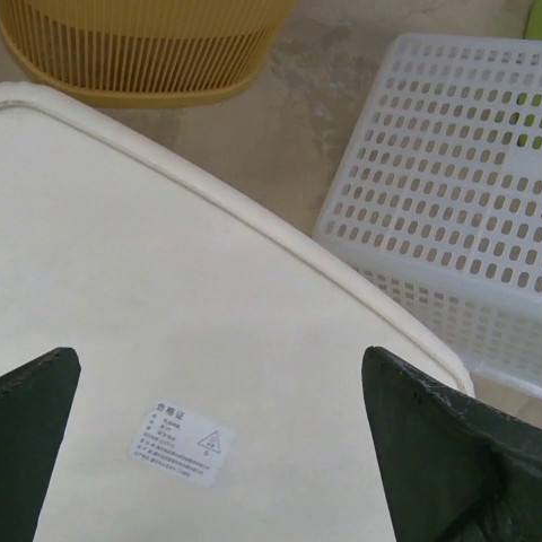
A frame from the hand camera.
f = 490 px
**Question:** i wonder if the white label located at [181, 443] is wider than 0.07 m
Write 1 for yes and 0 for no.
**Answer:** 0

**Question:** What's nearer the camera in this picture, the tall yellow-orange bin located at [131, 53] or the white label located at [181, 443]? Use a full sentence.
**Answer:** Of the white label located at [181, 443] and the tall yellow-orange bin located at [131, 53], the one nearer the lens is the white label.

**Question:** How distant is the white label located at [181, 443] from the tall yellow-orange bin located at [131, 53]? Use a full sentence.
**Answer:** The estimated distance from the white label located at [181, 443] to the tall yellow-orange bin located at [131, 53] is 0.277 m.

**Question:** Tell me the actual length of the white label located at [181, 443]. Use a full sentence.
**Answer:** From one end to the other, the white label located at [181, 443] is roughly 0.045 m.

